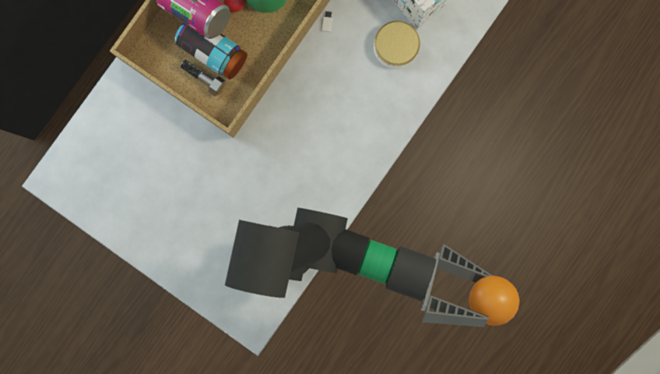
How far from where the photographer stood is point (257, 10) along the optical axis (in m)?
1.526

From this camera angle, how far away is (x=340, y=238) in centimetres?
113.0

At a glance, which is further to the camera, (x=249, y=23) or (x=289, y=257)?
(x=249, y=23)

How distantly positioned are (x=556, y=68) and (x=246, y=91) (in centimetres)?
117.4

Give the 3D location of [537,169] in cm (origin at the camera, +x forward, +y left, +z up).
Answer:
(233.4, -59.7, 5.0)

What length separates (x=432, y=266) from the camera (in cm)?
112.2

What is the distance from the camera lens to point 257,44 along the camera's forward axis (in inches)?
60.07

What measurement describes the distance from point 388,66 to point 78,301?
4.176 ft

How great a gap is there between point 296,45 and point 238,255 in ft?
2.171

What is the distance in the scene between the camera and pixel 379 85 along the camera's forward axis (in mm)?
1524

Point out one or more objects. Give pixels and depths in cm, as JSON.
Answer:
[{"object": "plug", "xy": [327, 22], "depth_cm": 152.4}, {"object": "can", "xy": [396, 44], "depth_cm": 149.4}]

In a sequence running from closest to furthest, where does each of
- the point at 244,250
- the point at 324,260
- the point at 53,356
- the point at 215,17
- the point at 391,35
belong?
the point at 244,250, the point at 324,260, the point at 215,17, the point at 391,35, the point at 53,356

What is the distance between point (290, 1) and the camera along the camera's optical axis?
153.1cm

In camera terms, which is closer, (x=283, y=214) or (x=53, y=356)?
(x=283, y=214)

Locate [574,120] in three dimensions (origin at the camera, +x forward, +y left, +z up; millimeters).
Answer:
(2343, -708, 192)

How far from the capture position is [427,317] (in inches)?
43.07

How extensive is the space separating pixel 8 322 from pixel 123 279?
34.8 cm

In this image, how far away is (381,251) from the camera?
3.708ft
